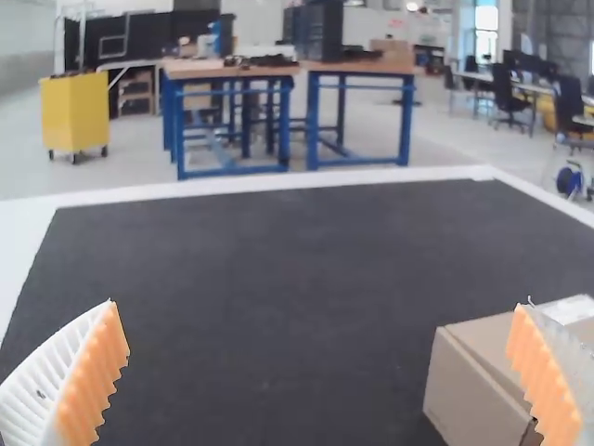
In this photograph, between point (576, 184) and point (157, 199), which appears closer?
point (157, 199)

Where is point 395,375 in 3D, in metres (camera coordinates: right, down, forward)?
(0.072, 0.136, 0.466)

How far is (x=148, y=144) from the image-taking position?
17.281 ft

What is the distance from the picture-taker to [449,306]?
59.8 cm

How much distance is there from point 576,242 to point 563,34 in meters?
7.25

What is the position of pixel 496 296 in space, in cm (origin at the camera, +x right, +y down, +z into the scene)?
(22.6, 8.3, 62.2)

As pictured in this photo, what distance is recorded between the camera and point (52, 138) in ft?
14.89

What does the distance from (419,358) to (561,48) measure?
7.71m

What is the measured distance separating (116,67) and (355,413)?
726.2 centimetres

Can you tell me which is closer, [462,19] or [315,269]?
[315,269]

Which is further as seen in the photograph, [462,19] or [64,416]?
[462,19]

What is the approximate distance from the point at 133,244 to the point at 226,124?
181.29 inches

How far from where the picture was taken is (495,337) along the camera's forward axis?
0.36 metres

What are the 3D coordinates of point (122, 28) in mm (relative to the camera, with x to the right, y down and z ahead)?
(-2892, -2972, 6397)

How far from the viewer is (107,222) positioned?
0.82 metres

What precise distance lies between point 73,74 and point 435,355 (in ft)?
16.64

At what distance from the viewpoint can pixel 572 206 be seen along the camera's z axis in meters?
1.01

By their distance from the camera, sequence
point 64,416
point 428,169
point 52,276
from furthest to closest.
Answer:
point 428,169, point 52,276, point 64,416

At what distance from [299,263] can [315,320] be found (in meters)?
0.15

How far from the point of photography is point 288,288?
0.63 metres

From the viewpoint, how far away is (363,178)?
1.12 meters

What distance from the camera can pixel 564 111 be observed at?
13.537ft

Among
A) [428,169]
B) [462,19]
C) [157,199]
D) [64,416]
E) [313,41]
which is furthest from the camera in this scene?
[462,19]
